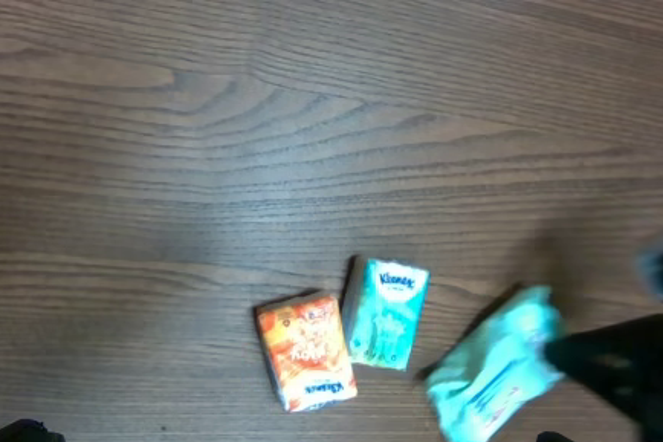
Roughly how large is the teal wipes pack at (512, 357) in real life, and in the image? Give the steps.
Real size ≈ 12.8 cm
Endpoints: (439, 420), (559, 318)
Apparent size = sqrt((559 - 439)^2 + (420 - 318)^2) = 157 px
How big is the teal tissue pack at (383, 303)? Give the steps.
Real size ≈ 7.4 cm
Endpoints: (368, 365), (394, 261)
Apparent size = sqrt((394 - 368)^2 + (365 - 261)^2) = 107 px
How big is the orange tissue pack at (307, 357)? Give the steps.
Real size ≈ 7.6 cm
Endpoints: (293, 298), (320, 405)
Apparent size = sqrt((320 - 293)^2 + (405 - 298)^2) = 110 px
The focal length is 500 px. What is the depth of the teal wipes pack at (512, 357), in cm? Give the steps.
Depth = focal length * real size / apparent size = 500 * 12.8 / 157 = 40.8 cm
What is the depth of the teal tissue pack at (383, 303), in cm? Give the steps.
Depth = focal length * real size / apparent size = 500 * 7.4 / 107 = 34.6 cm
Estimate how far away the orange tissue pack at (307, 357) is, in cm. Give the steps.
Depth = focal length * real size / apparent size = 500 * 7.6 / 110 = 34.5 cm
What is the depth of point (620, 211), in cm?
41.7
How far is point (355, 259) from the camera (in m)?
0.360
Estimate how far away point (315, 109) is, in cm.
33.7
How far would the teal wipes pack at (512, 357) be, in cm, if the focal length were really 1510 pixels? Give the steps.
Depth = focal length * real size / apparent size = 1510 * 12.8 / 157 = 123.1 cm
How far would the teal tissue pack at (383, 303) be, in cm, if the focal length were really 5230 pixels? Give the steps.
Depth = focal length * real size / apparent size = 5230 * 7.4 / 107 = 361.7 cm
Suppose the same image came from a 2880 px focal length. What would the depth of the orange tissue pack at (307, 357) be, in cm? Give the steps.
Depth = focal length * real size / apparent size = 2880 * 7.6 / 110 = 199.0 cm
